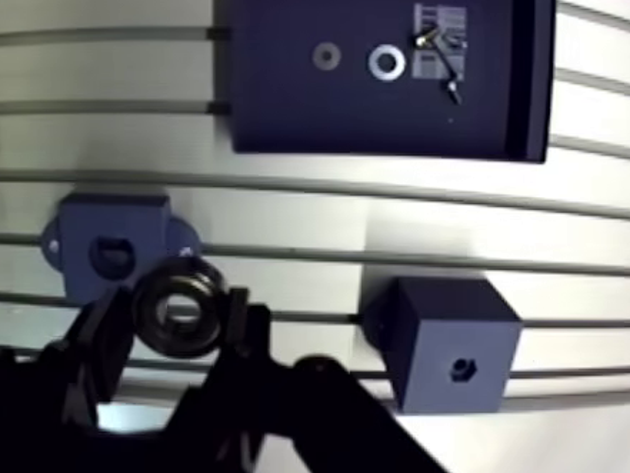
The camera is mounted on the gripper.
Which of pixel [187, 319] or pixel [470, 30] is the shorter distance from the camera? Format: JSON
Answer: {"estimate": "pixel [187, 319]"}
How far into the scene is pixel [593, 117], counting from the camera in cm? Roughly is fine. Format: JSON
Answer: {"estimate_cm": 37}
How far is pixel [620, 309] to pixel [187, 319] in cm? Roughly is fine. Format: JSON
Answer: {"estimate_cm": 41}
